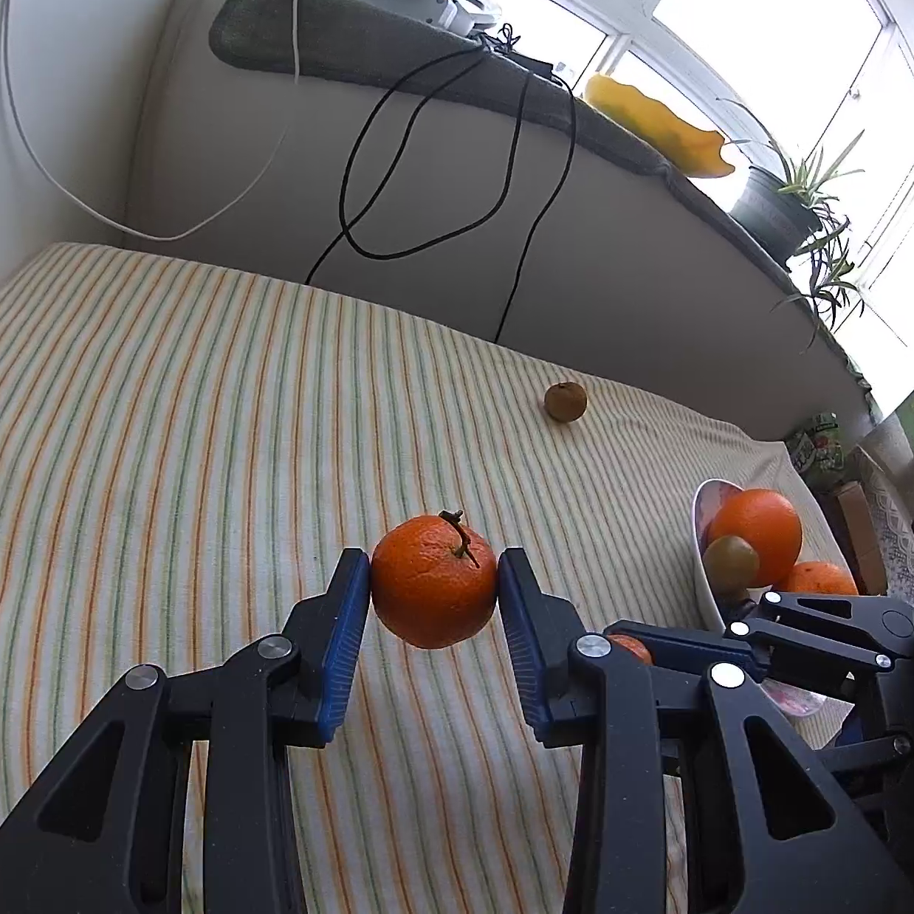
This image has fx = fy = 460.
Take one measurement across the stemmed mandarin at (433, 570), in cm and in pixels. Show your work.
Physical span ≈ 3.7 cm
Edges: (431, 514), (436, 649)
Span in the image = √((436 − 431)² + (649 − 514)²) = 135 px
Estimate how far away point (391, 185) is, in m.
0.330
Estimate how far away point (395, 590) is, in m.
0.109
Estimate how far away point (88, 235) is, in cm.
24.2
